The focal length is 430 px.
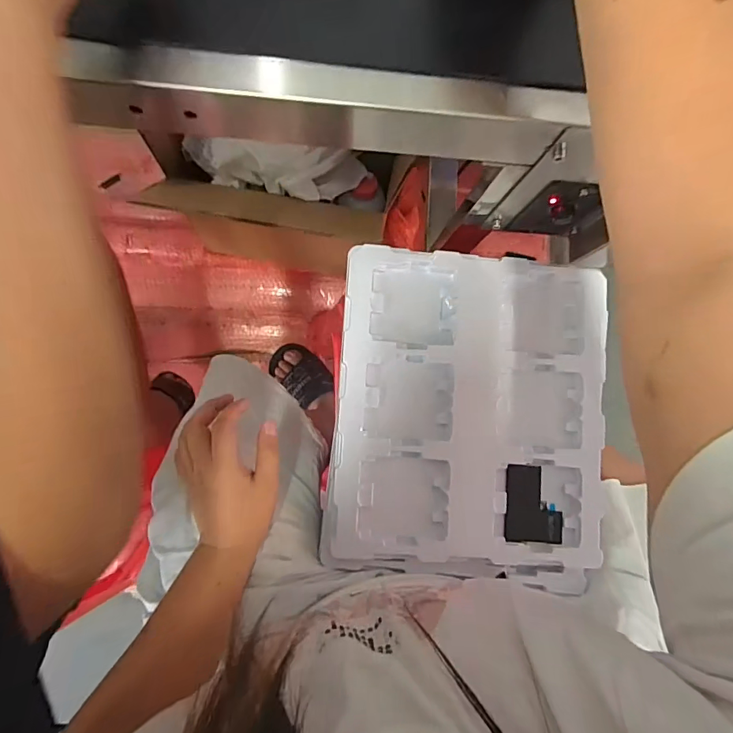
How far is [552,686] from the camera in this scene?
177 millimetres

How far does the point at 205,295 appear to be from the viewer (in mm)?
976

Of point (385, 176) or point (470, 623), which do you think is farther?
point (385, 176)

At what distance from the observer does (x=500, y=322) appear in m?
0.46

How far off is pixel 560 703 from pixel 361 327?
333mm

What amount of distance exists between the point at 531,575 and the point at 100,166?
1093mm

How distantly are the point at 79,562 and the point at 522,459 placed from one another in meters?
0.39

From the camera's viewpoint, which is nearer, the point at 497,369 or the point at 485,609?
the point at 485,609

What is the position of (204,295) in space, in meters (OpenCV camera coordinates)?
(-0.370, -0.162, 0.975)

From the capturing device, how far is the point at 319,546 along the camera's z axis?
447mm

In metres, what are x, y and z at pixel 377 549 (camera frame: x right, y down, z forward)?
(0.011, 0.182, 0.430)

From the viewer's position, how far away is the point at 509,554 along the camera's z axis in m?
0.44

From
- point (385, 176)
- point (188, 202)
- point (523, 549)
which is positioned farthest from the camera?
point (385, 176)

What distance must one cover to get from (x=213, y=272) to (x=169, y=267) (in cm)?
9.1

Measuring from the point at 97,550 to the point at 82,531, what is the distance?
0.064ft

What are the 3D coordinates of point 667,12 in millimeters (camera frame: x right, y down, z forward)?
(123, -144, 175)

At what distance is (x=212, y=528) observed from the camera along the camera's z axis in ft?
1.21

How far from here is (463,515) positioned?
43.7 cm

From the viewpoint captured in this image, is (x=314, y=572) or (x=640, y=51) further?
(x=314, y=572)

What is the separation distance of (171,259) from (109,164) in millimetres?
253

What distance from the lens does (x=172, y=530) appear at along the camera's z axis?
408 mm

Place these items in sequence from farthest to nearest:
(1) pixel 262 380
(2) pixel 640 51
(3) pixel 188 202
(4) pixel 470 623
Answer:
(3) pixel 188 202 → (1) pixel 262 380 → (4) pixel 470 623 → (2) pixel 640 51

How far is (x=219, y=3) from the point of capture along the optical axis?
369 millimetres
